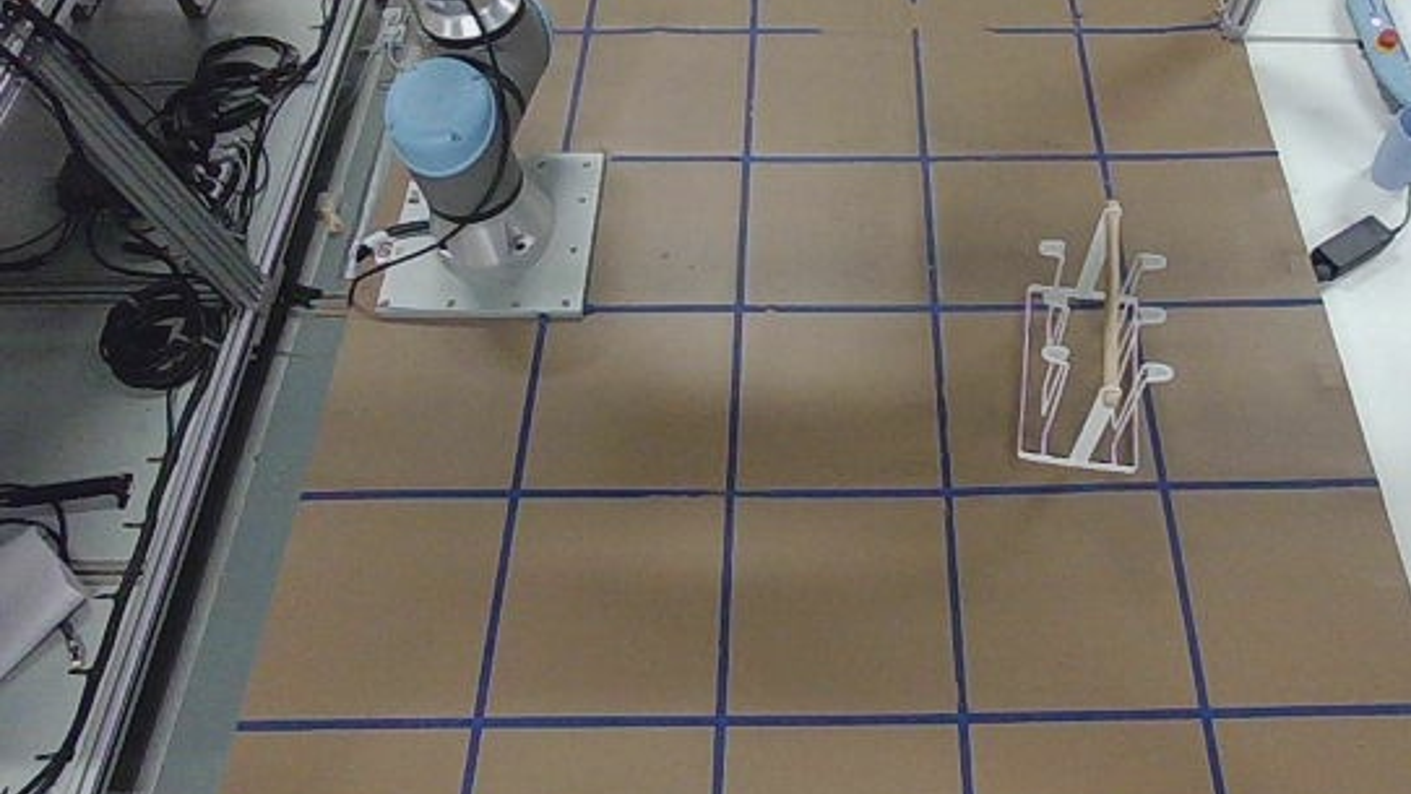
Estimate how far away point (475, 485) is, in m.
1.06
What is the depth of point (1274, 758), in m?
0.92
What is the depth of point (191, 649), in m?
1.78
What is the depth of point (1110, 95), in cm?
134.9
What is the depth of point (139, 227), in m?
1.99
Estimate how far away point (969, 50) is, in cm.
140.0
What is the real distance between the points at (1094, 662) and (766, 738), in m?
0.34
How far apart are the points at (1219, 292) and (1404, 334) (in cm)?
27.5
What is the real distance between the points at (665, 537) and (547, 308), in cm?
33.5
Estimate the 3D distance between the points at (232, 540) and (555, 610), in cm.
124.6
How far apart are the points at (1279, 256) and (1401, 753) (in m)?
0.58
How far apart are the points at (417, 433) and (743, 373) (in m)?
0.38
